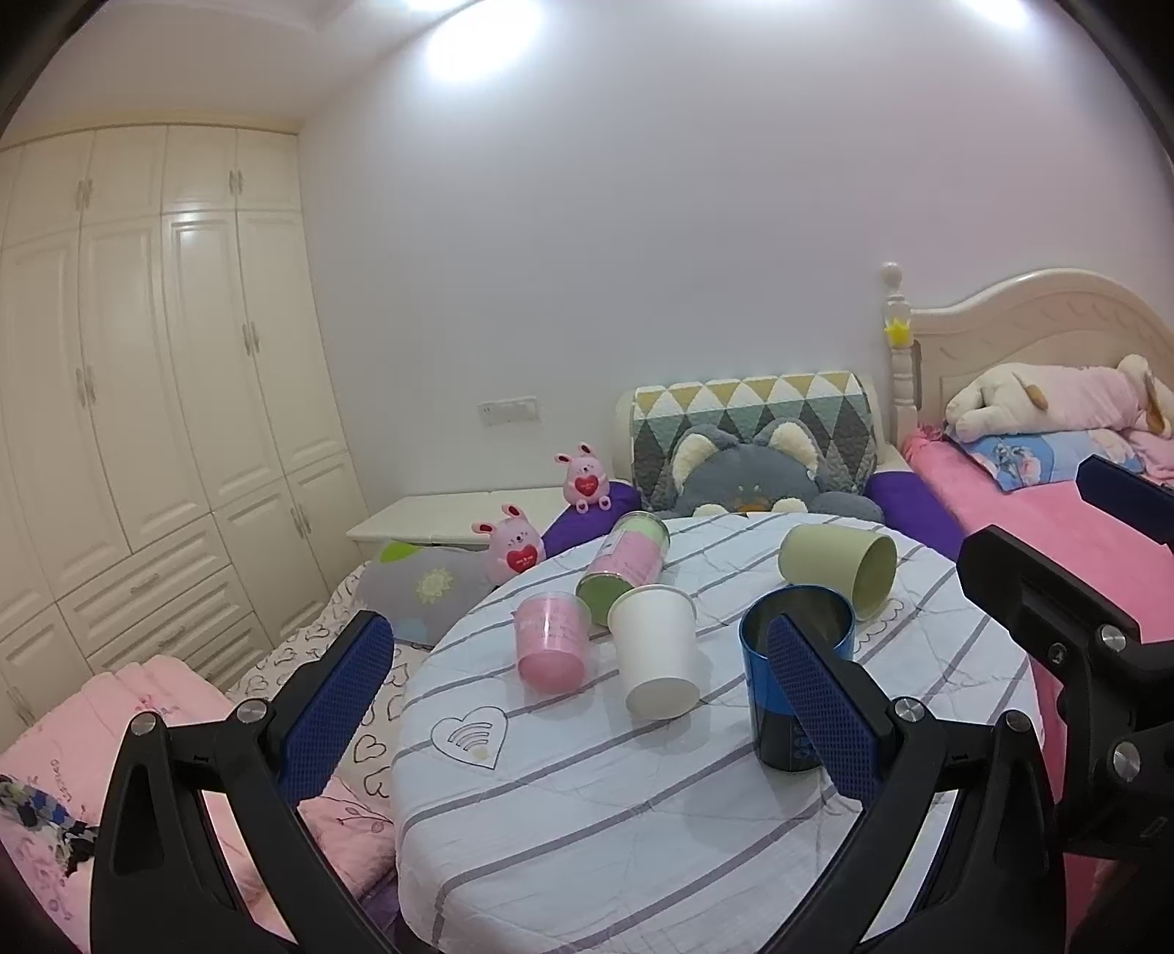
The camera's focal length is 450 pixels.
Any idea how wide the pink cup at pixel <551, 639> is?
6.0 cm
Tell me how far it is between the white paper cup at pixel <657, 650> and the pale green cup at pixel <844, 569>.
17.6 cm
which one is more distant the pink-and-green canister at pixel <624, 562> or the pink cup at pixel <551, 639>
the pink-and-green canister
How far do you reckon the round table at pixel <588, 823> is from the pink cup at pixel <551, 639>?
15.2 cm
